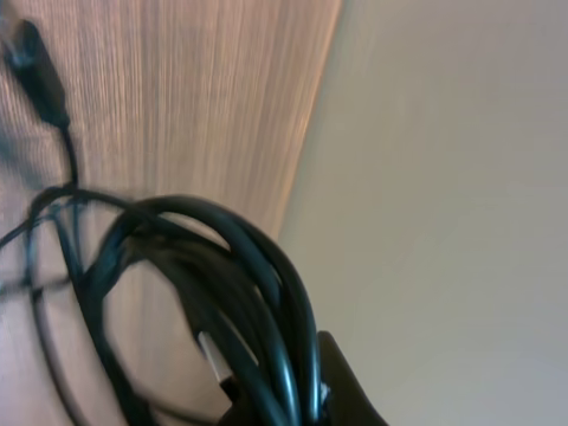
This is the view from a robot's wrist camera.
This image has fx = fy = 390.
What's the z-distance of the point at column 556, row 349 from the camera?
37.6 centimeters
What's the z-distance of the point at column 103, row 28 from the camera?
24.4 centimeters
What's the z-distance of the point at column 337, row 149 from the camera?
47.5 centimeters
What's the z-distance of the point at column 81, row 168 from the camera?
28.0 centimeters
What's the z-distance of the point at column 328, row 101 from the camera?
46.5 centimeters
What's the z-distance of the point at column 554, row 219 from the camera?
34.6 centimeters
